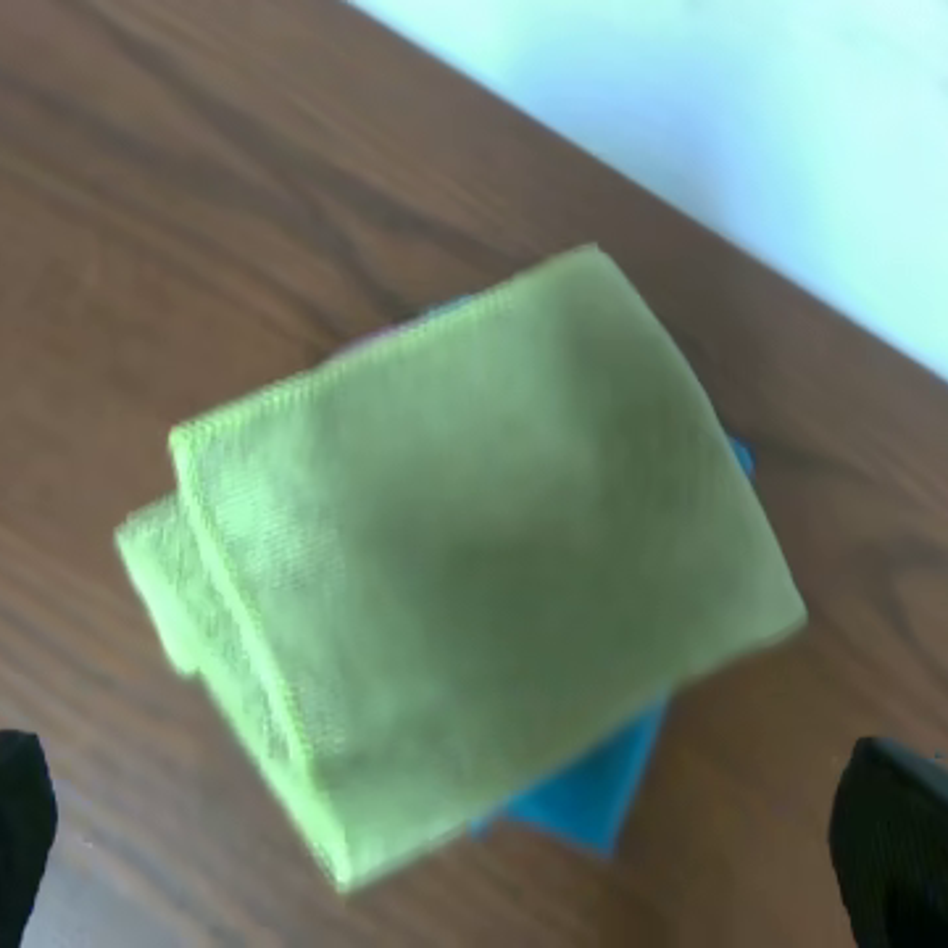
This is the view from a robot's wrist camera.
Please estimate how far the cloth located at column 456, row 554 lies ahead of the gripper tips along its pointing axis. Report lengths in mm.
Roughly 113 mm.
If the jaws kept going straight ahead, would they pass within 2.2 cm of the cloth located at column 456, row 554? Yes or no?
No.
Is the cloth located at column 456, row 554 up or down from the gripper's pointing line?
Down.
